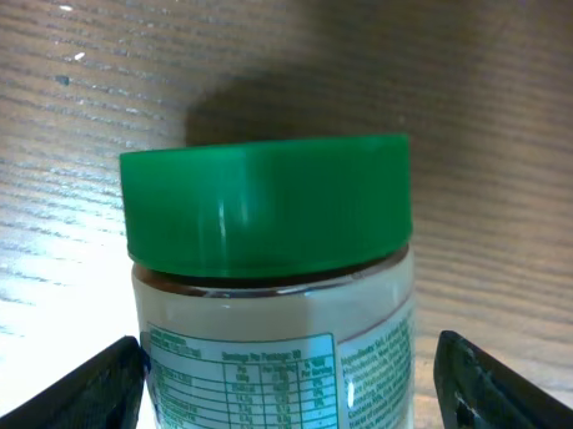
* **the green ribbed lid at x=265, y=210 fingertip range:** 1.9in.
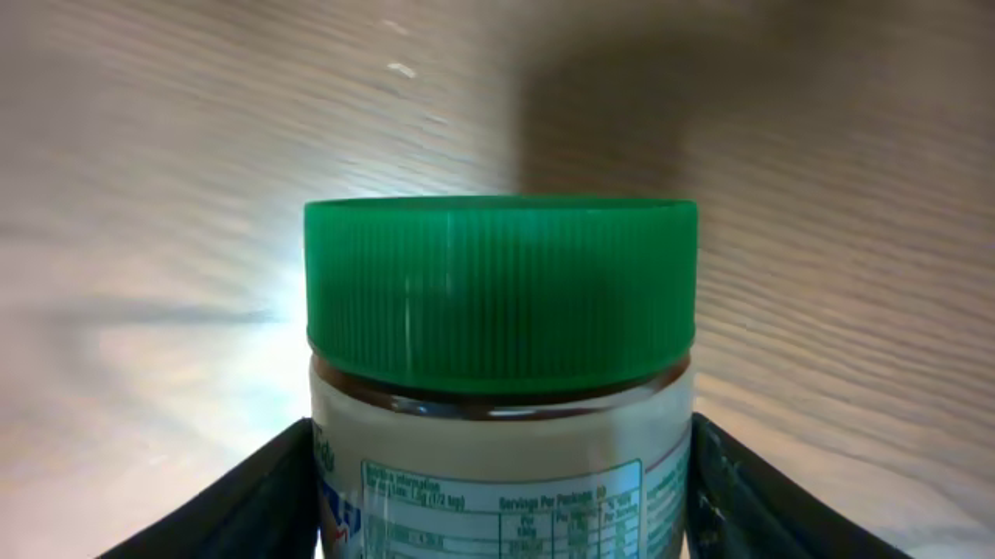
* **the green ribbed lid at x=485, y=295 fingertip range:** 1.9in.
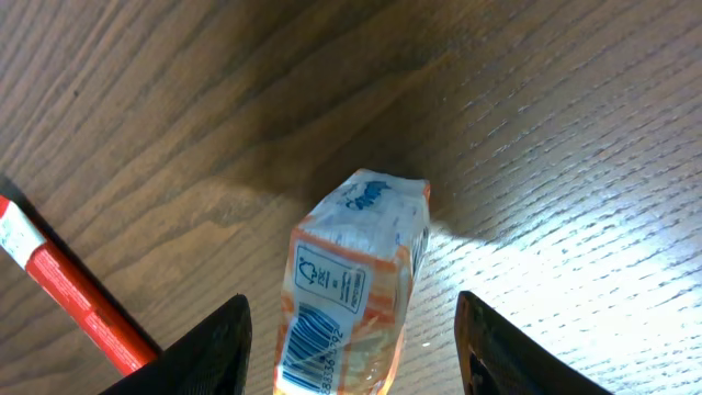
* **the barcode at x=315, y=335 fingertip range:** 0.7in.
